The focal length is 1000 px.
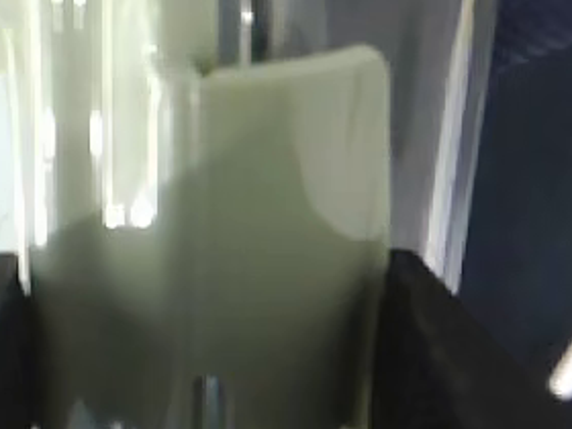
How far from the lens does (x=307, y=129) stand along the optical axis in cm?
9.0

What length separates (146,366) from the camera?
0.317ft

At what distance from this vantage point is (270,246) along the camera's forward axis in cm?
9.3

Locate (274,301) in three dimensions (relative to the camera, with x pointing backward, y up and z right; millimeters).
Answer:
(-96, -8, -1)

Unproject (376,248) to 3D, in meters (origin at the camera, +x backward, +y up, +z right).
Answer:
(-0.103, -0.003, 0.009)

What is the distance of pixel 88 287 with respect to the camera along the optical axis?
0.100 m

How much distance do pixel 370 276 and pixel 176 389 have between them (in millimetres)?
24

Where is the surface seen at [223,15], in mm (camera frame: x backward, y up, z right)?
(-88, 18, -5)

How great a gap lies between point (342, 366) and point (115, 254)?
0.086 ft

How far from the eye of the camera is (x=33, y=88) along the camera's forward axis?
0.313 ft

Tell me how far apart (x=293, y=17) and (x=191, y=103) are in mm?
16

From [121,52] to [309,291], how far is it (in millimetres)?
29

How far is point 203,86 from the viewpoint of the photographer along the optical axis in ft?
0.273

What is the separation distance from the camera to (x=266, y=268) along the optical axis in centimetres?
9.4

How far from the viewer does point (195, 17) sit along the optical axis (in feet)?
0.277

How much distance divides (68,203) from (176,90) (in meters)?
0.021

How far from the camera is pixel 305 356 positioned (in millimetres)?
100
